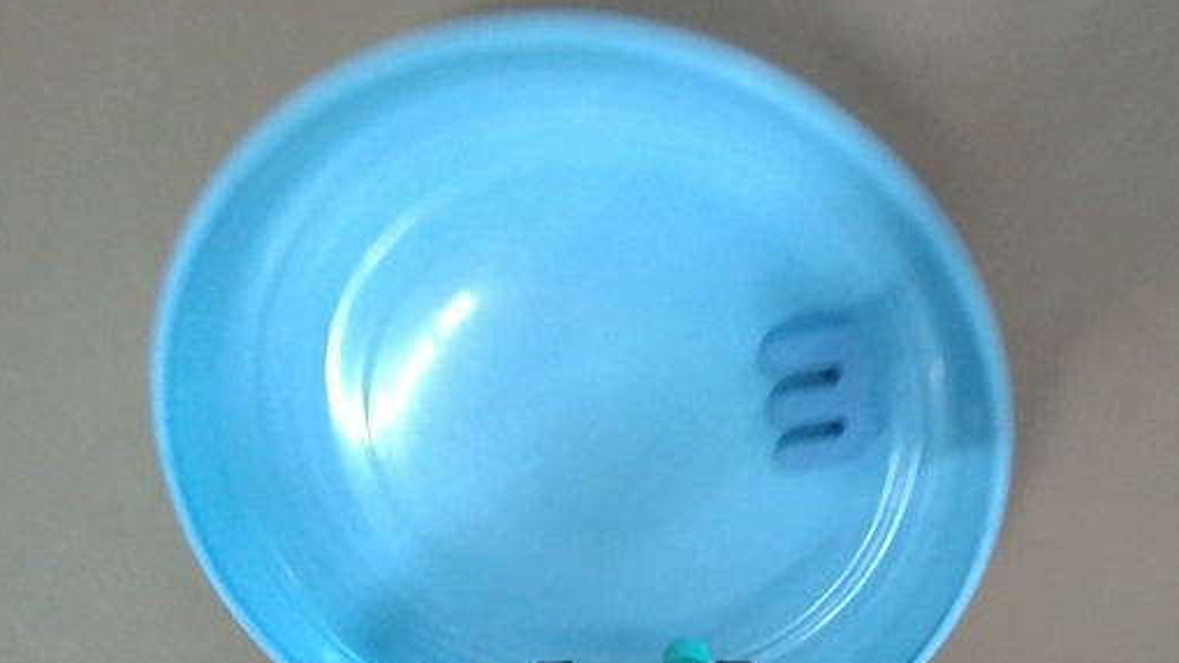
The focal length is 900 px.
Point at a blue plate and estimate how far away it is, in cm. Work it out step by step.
Position in the image: (577, 346)
Endpoints: (156, 393), (1004, 372)
Apparent size = √((1004 - 156)² + (393 - 372)²) = 848 px
Physical size ≈ 19.2 cm
Depth = focal length · physical size / apparent size = 900 · 19.2 / 848 = 20.4 cm
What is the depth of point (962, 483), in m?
0.212
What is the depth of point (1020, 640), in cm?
24.8
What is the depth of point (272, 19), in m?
0.199
